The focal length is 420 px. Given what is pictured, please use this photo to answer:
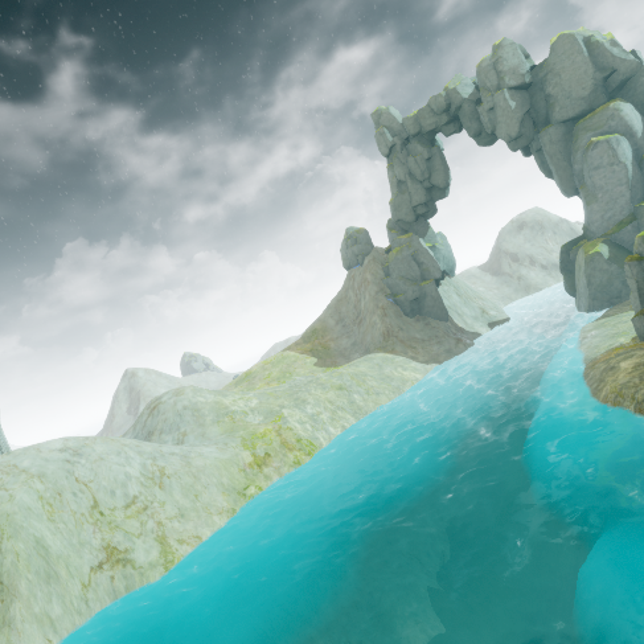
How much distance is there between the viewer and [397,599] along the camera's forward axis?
2027cm

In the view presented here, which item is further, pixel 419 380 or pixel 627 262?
pixel 419 380

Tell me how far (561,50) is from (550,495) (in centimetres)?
4243

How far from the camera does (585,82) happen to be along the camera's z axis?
139ft

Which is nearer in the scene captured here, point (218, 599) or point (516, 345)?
point (218, 599)

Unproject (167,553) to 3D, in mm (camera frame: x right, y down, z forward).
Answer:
(-8254, 12330, 21498)

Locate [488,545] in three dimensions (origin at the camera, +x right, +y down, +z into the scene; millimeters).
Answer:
(10049, 13672, 26148)

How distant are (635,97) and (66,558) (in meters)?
57.2

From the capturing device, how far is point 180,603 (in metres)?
19.4

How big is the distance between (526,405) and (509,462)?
5491 mm

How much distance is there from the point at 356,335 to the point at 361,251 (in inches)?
480

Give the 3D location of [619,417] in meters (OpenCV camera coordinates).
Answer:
(13.06, 4.27, 19.62)

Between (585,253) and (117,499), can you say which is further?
(585,253)

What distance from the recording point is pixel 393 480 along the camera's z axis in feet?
93.7

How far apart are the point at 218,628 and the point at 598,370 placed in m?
23.0

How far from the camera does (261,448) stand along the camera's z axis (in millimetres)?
29958

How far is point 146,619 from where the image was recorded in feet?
63.8

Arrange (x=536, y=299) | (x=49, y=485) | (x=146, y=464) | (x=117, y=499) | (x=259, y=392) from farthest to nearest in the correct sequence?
(x=536, y=299) > (x=259, y=392) > (x=146, y=464) > (x=117, y=499) > (x=49, y=485)

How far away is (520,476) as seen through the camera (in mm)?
26763

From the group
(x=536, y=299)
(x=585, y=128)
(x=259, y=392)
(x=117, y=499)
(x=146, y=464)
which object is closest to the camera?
(x=117, y=499)

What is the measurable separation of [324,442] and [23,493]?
762 inches

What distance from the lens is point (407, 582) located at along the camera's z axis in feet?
69.9

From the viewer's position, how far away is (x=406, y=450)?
3093 cm
